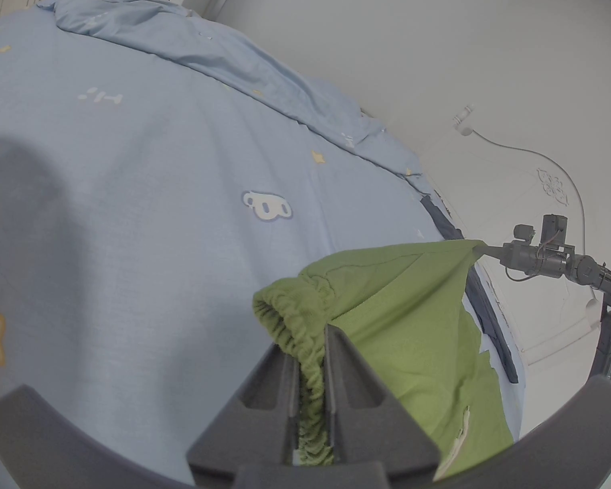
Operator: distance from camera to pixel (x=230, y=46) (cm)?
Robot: 30.4
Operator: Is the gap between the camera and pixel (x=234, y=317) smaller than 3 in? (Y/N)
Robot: N
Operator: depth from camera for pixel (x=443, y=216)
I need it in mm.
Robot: 695
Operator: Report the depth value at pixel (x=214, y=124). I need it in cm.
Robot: 21.7
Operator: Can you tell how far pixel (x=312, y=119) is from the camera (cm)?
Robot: 40.7
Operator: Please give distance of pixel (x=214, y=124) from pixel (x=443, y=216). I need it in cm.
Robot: 79.8
